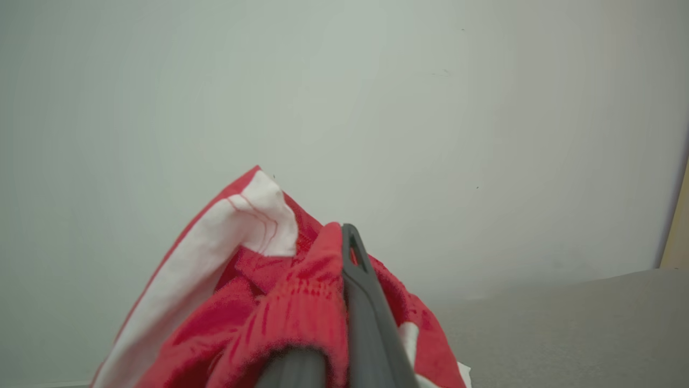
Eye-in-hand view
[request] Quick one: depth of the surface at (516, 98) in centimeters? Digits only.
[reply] 65.6
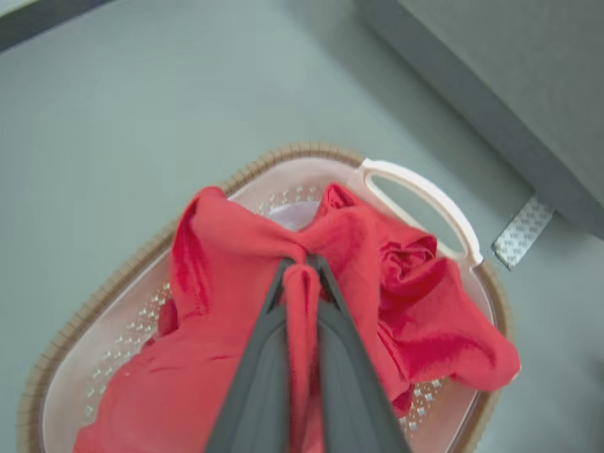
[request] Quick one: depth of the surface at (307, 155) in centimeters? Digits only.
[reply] 24.7
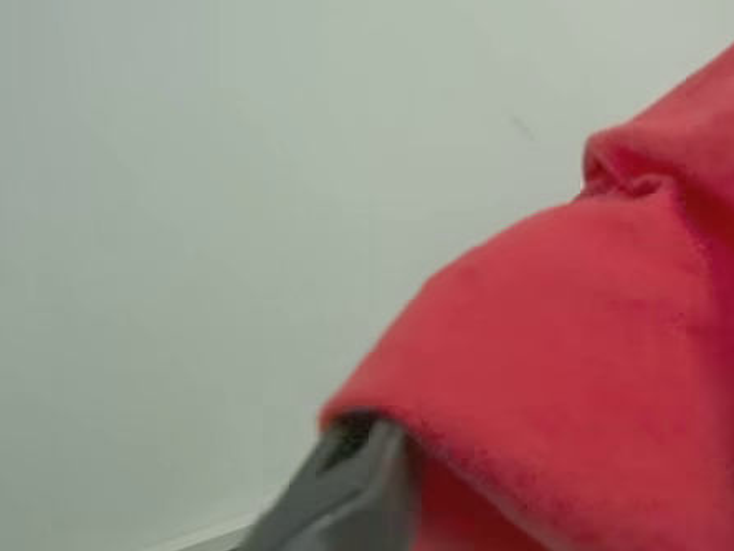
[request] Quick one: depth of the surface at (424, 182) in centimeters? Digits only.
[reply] 73.9
